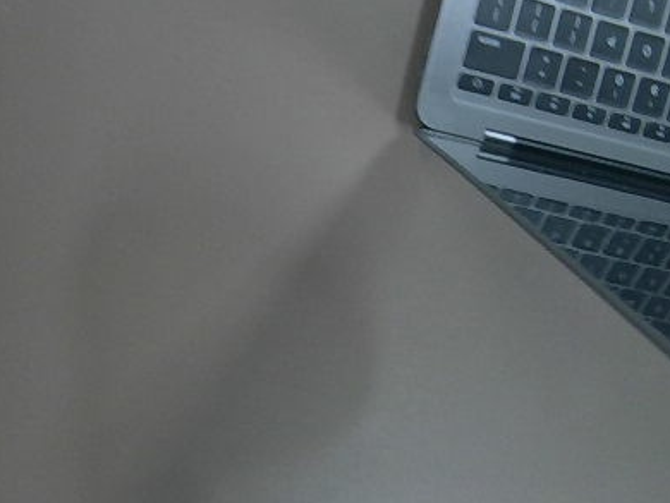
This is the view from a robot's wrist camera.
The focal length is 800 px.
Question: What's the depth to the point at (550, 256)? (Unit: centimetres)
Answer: ~37.9 cm

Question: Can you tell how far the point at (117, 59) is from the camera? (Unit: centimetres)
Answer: ~30.6 cm

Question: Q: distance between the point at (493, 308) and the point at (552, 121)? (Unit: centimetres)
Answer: ~8.9 cm

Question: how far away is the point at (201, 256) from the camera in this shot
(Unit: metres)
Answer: ~0.330 m

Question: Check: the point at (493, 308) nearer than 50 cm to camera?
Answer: Yes

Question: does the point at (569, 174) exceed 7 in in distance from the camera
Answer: Yes

